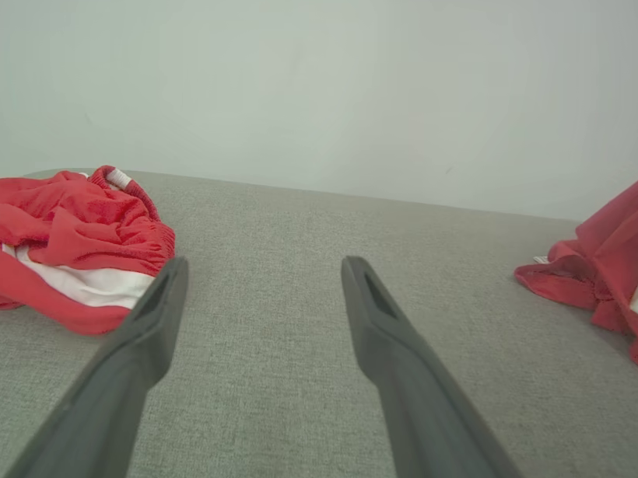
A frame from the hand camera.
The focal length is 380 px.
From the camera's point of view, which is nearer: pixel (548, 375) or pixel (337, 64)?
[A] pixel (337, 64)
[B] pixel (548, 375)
B
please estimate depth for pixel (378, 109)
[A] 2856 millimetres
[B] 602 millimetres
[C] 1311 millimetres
B
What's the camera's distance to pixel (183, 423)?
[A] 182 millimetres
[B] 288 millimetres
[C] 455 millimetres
A
